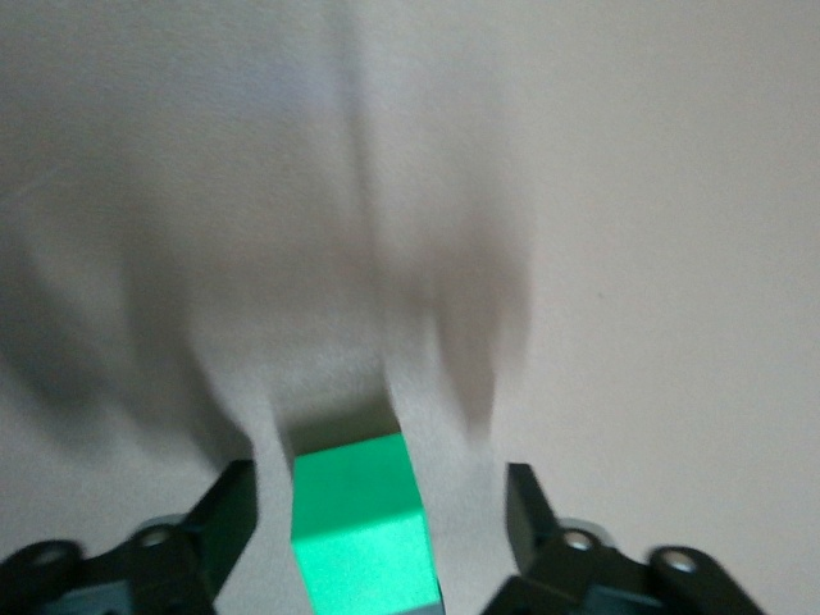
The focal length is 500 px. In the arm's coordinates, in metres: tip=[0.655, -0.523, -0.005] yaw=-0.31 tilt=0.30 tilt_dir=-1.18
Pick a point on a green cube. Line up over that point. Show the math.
Green cube: at (360, 525)
Where the gripper would land: (382, 500)
Gap right in the image: about -0.010 m
Gap up in the image: about 0.021 m, ignoring height (the point only appears below the landing spot because of the viewpoint)
Image right, in the arm's axes = (cos(yaw), sin(yaw)) = (cos(-0.31), sin(-0.31)) = (0.952, -0.305)
Image up, in the arm's axes = (-sin(yaw), cos(yaw)) = (0.305, 0.952)
Move = gap right * image right + gap up * image up = -0.010 * (0.952, -0.305) + 0.021 * (0.305, 0.952) = (-0.003, 0.023) m
Goal = tip + move = (0.655, -0.523) + (-0.003, 0.023) = (0.652, -0.500) m
Length of the move = sqrt((-0.003)^2 + 0.023^2) = 0.023 m
Lined up to begin with (within 0.02 m)? 0.023 >= 0.02, so no
